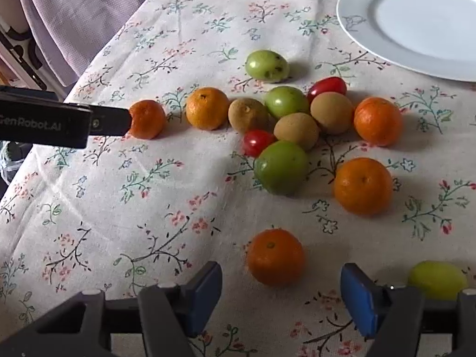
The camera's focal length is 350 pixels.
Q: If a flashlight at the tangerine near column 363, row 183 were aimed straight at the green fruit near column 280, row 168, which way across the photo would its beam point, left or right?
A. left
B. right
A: A. left
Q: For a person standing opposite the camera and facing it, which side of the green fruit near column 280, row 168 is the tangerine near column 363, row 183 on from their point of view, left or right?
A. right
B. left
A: B. left
